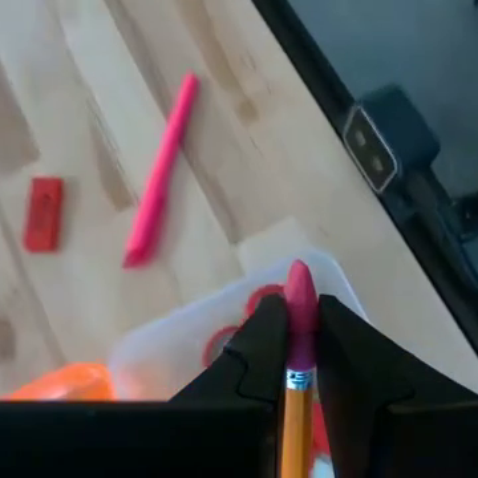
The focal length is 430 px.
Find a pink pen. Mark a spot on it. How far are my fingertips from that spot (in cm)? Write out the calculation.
Where the fingertips would meet: pixel (308, 318), depth ≈ 11.0 cm
Pink pen: pixel (142, 239), depth ≈ 26.7 cm
Forward = object depth - fingertip depth = 26.7 - 11.0 = 15.7 cm
Right of the fingertips ≈ -8.8 cm
Down from the fingertips ≈ -2.1 cm
Straight-line distance = √(forward² + right² + down²) = √(15.7² + (-8.8)² + (-2.1)²) = 18.1 cm
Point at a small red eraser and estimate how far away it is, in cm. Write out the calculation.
Pixel: (43, 223)
Edge pixels: (39, 251), (47, 177)
Size in the image = √((47 - 39)² + (251 - 177)²) = 74 px
Actual size ≈ 5.0 cm
Depth = focal length · actual size / size in the image = 430 · 5.0 / 74 = 29.1 cm
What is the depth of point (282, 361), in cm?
7.1
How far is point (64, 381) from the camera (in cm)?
24.5
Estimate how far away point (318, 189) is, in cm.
26.6
